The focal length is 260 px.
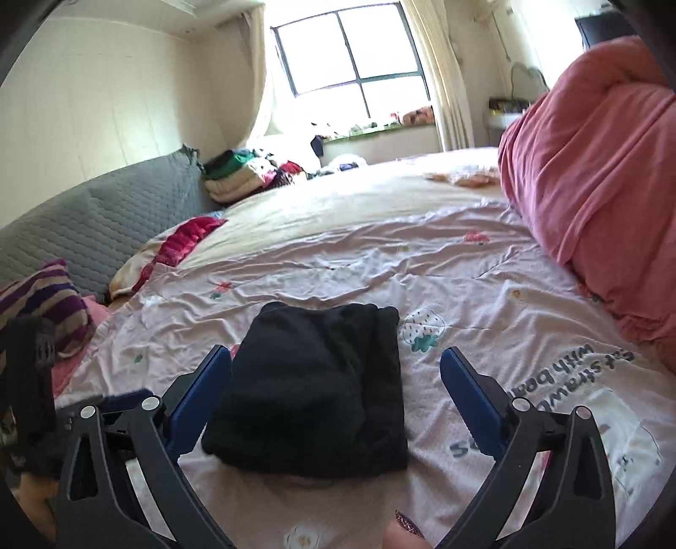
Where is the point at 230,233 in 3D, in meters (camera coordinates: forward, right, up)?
(1.076, -0.470, 0.193)

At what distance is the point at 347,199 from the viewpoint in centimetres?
99.4

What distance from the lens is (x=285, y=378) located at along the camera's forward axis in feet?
0.81

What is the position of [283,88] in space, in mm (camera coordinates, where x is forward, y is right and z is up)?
(2159, -552, 1983)

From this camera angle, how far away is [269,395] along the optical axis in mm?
223

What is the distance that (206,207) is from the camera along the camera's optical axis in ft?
5.72

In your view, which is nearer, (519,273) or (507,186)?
(519,273)

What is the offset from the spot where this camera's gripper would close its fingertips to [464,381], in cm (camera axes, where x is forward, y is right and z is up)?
(-4.6, 4.7, -0.3)

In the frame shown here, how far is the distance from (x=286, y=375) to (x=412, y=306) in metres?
0.21

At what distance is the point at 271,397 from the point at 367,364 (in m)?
0.10

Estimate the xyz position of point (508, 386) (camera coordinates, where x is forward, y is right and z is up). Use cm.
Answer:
(20.9, 17.9, -11.3)

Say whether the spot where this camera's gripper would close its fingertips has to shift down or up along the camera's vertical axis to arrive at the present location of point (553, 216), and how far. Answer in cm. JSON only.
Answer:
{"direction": "up", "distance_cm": 13.0}

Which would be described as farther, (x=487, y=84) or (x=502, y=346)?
(x=487, y=84)

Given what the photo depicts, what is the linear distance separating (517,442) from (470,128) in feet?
9.90

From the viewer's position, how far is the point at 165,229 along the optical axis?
4.266 ft

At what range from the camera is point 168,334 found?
486 mm

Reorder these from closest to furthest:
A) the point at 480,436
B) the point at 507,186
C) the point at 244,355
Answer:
the point at 480,436 → the point at 244,355 → the point at 507,186

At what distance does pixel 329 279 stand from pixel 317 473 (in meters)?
0.37

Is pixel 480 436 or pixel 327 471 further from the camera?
pixel 327 471

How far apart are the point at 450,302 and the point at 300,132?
2681mm

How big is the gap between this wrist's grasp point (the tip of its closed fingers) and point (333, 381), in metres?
0.12

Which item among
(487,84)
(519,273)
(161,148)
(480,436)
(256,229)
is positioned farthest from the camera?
(487,84)

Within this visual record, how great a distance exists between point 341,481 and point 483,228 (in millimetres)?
537

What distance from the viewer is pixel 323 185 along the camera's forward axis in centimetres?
138.2

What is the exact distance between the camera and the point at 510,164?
0.47 m

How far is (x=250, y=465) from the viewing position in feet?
0.65

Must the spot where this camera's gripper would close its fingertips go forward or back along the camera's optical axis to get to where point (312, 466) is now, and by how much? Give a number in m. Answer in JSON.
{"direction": "forward", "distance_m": 0.048}
